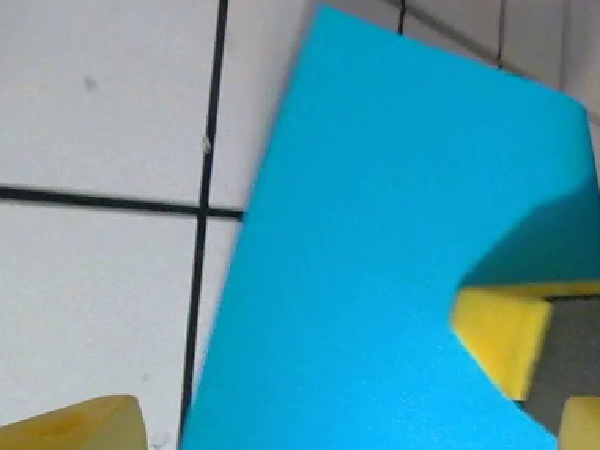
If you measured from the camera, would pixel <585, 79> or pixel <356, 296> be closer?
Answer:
pixel <356, 296>
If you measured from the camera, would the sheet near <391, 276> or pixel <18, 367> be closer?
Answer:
pixel <18, 367>
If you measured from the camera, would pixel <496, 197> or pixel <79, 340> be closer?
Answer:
pixel <79, 340>
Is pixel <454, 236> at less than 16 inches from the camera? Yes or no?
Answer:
yes
